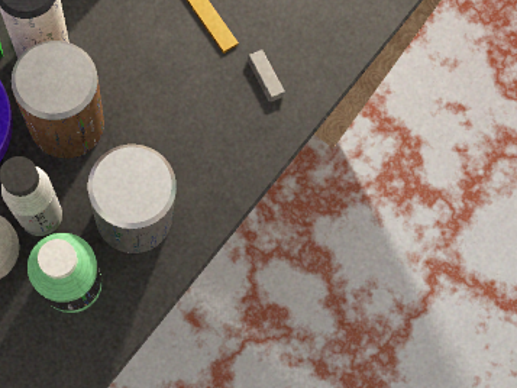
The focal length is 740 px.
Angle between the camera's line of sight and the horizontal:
72°
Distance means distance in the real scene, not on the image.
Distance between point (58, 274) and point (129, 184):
9.6 cm
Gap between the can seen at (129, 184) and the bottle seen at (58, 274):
2.1 cm
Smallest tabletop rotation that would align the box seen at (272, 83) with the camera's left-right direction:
63°
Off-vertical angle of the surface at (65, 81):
90°
